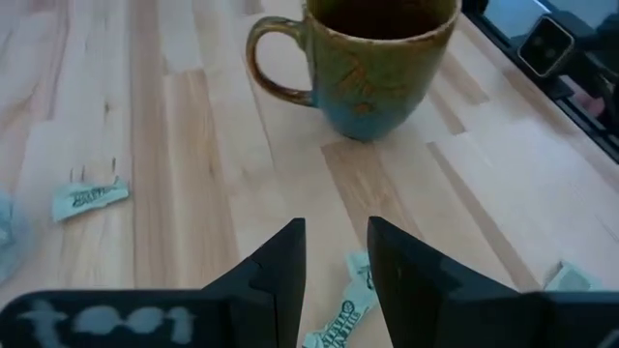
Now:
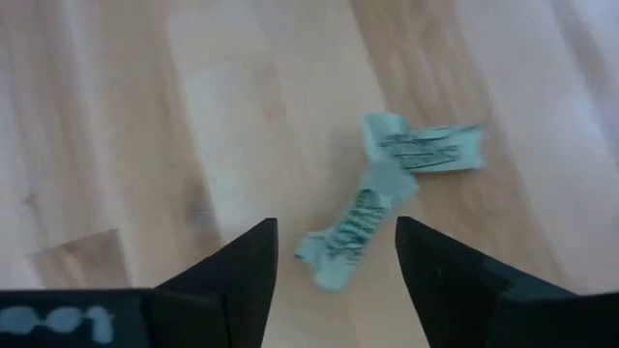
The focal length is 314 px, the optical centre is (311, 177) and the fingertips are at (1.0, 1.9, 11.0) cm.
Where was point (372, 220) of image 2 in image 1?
[351, 321]
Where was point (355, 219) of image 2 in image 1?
[340, 320]
